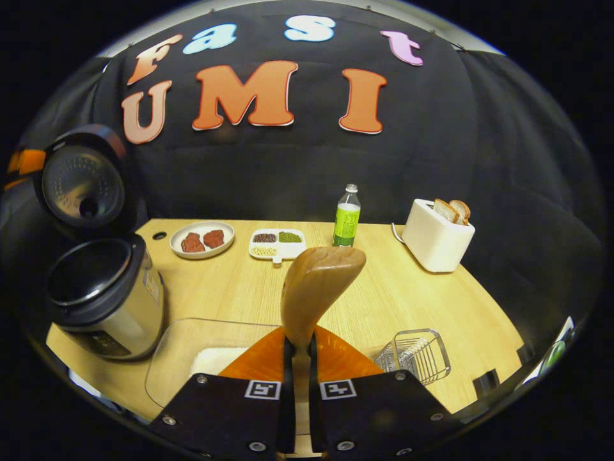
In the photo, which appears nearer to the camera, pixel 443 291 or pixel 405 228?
pixel 443 291

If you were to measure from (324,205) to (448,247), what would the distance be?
1.535ft

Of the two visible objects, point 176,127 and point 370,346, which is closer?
point 370,346

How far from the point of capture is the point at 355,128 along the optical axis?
0.617 meters

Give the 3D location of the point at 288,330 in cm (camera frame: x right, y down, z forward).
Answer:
(-1.0, 6.4, 10.3)

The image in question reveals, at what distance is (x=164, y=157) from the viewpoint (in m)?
0.571

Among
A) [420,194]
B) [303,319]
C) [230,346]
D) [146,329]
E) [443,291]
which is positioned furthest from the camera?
[420,194]

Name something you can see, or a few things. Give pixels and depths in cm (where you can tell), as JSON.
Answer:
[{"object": "clear rice container", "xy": [188, 359]}, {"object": "wooden spoon", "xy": [317, 288]}, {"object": "bench", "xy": [398, 301], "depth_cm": 38.7}, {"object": "rice cooker", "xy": [101, 298]}, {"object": "wire chopstick holder", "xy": [414, 355]}]

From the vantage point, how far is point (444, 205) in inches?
18.76

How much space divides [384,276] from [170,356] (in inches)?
19.47

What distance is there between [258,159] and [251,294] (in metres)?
0.504

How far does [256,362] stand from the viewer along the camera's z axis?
0.083 metres

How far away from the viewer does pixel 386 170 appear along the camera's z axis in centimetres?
69.8

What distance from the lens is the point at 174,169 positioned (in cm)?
60.9

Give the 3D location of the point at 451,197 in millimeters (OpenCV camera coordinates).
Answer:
(665, -174, 754)

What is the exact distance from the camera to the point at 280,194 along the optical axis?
0.726 metres

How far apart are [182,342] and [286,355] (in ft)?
0.932

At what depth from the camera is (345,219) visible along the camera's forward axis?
0.519m
